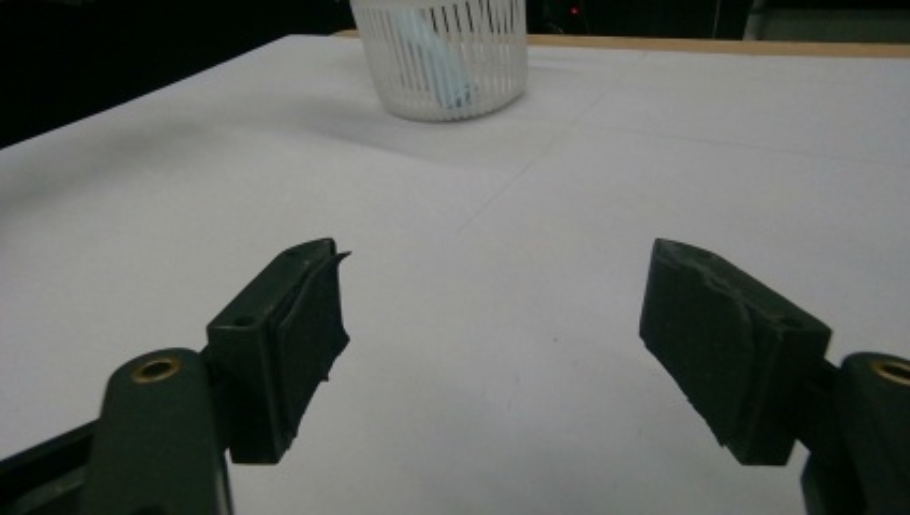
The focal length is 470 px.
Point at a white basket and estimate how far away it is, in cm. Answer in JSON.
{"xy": [447, 48], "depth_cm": 30.7}
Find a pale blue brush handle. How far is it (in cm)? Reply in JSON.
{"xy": [447, 76], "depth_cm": 31.8}
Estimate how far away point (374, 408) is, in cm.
16.6
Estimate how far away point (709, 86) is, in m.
0.32
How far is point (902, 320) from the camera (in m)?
0.16
